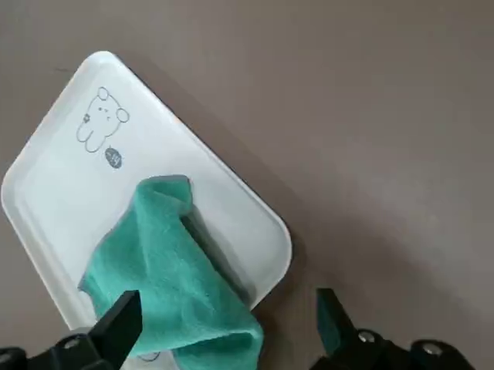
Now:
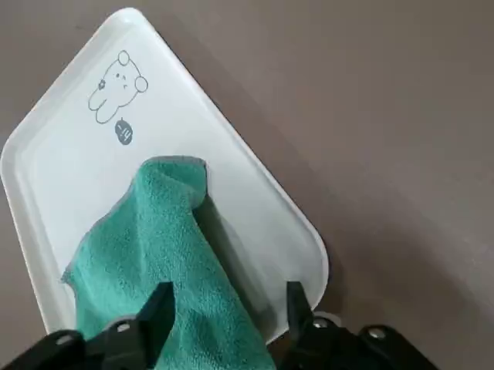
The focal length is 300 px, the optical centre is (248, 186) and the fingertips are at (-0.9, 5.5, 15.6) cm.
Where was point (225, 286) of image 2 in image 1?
[211, 273]
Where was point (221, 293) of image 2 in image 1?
[209, 278]
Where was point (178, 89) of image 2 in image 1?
[156, 118]
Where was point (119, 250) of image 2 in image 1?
[126, 255]
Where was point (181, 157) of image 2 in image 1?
[169, 176]
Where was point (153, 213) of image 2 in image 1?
[151, 224]
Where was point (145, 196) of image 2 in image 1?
[143, 211]
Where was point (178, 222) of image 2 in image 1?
[171, 228]
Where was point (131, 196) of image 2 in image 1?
[131, 212]
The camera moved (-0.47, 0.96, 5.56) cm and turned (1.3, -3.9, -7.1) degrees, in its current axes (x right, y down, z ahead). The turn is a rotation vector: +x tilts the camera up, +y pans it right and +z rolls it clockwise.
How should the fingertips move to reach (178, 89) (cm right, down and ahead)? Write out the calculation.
In image 1: (156, 118)
Lens distortion: small
Corrected for the turn = (156, 118) rotated by (-1.3, 3.9, 7.1) degrees = (187, 117)
Disparity in y = 117 - 89 = 28 px
Pixels from centre = 117 - 186 = -69 px
Depth = (focal length × move down - pixels from centre × move ahead) / disparity = (300 × 0.96 - (-69) × 5.56) / 28 = (288 - (-383.64)) / 28 = 671.64 / 28 = 24.0 cm
Right of the camera = (x - centre x) × depth / focal length = (178 - 248) × 24.0 / 300 = -5.6 cm
Down from the camera = (y - centre y) × depth / focal length = (89 - 186) × 24.0 / 300 = -7.8 cm
From the fingertips = (right, down, depth) - fingertips = (-5.6, -7.8, 24.0) - (-0.9, 5.5, 15.6) = (-4.7, -13.3, 8.4) cm
Between the fingers? no
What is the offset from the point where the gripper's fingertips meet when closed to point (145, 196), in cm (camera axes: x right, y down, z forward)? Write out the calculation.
In image 1: (143, 211)
Lens distortion: small
Corrected for the turn = (143, 211) rotated by (-1.3, 3.9, 7.1) degrees = (163, 206)
Disparity in x = 163 - 145 = 18 px
Pixels from centre = 163 - 248 = -85 px
Depth = (focal length × move right - pixels from centre × move ahead) / disparity = (300 × (-0.47) - (-85) × 5.56) / 18 = (-141 - (-472.6)) / 18 = 331.6 / 18 = 18.4 cm
Right of the camera = (x - centre x) × depth / focal length = (145 - 248) × 18.4 / 300 = -6.3 cm
Down from the camera = (y - centre y) × depth / focal length = (196 - 186) × 18.4 / 300 = 0.6 cm
From the fingertips = (right, down, depth) - fingertips = (-6.3, 0.6, 18.4) - (-0.9, 5.5, 15.6) = (-5.4, -4.9, 2.8) cm
Between the fingers? no
